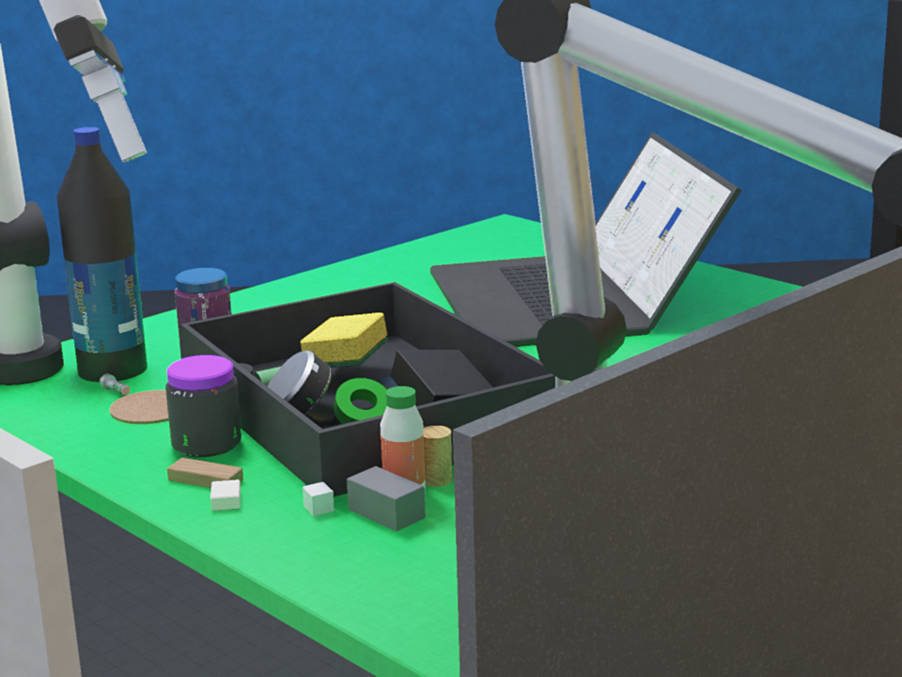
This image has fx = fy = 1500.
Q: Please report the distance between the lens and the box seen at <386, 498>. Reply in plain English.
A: The box seen at <386, 498> appears at a camera distance of 1.48 meters.
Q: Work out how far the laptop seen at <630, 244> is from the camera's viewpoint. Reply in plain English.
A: The camera is separated from the laptop seen at <630, 244> by 2.15 meters.
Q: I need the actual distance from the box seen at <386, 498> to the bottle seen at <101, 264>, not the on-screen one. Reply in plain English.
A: The distance from the box seen at <386, 498> to the bottle seen at <101, 264> is 0.56 meters.
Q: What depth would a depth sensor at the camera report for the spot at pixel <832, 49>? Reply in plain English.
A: The range from the camera to the spot at pixel <832, 49> is 4.97 meters.
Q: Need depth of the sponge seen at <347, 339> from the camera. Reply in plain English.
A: The range from the camera to the sponge seen at <347, 339> is 1.78 meters.
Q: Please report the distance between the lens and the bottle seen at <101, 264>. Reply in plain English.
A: The distance from the camera to the bottle seen at <101, 264> comes out to 1.83 meters.
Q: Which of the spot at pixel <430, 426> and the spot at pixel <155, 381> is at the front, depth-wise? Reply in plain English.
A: Checking the spot at pixel <430, 426> against the spot at pixel <155, 381>, the one with less depth is the spot at pixel <430, 426>.
